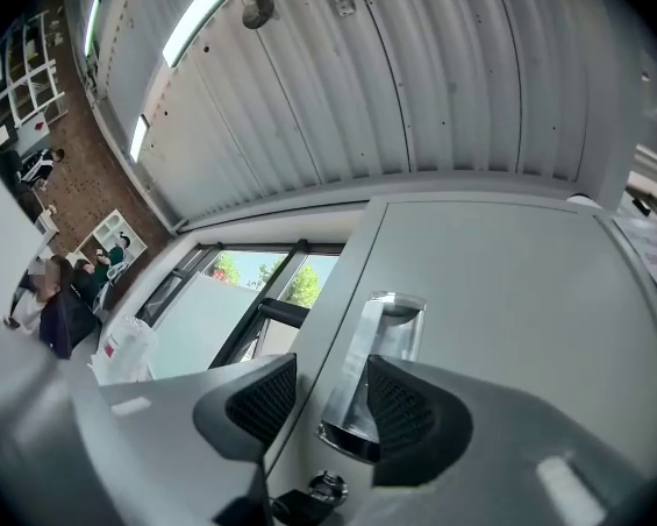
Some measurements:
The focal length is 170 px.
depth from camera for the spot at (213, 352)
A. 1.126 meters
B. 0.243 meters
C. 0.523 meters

A

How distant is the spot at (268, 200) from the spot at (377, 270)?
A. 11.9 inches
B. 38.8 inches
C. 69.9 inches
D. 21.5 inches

C

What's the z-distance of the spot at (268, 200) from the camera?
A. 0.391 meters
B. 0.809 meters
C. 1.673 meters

C

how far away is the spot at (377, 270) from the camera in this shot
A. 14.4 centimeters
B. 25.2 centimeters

A

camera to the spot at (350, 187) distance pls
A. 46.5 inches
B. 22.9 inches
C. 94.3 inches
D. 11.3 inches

A

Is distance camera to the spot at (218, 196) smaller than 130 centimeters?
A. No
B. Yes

A

